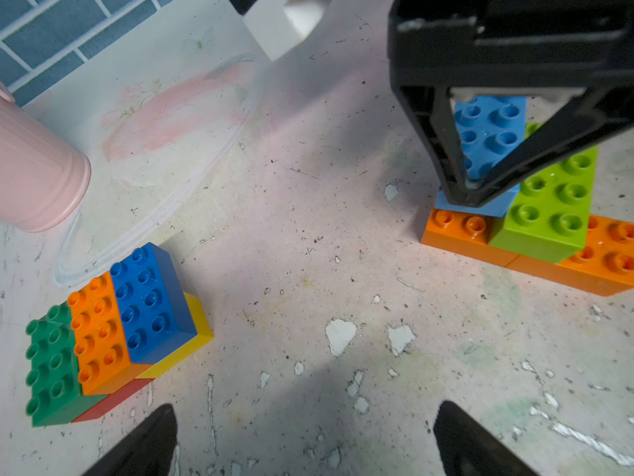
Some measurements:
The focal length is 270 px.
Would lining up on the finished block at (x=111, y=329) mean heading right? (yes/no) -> no
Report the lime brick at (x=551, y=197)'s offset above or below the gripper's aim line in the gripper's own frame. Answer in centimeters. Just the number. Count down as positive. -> -5.4
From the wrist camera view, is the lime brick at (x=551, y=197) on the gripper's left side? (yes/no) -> no
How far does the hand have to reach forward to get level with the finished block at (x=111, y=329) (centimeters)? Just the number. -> 5.8
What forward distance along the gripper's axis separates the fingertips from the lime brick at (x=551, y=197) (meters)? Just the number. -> 0.059
